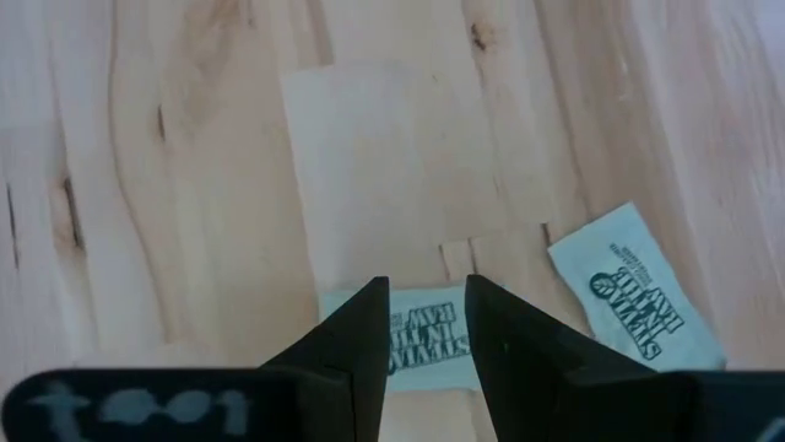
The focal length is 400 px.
To point right at the packet, the image-frame shift for the gripper is down.
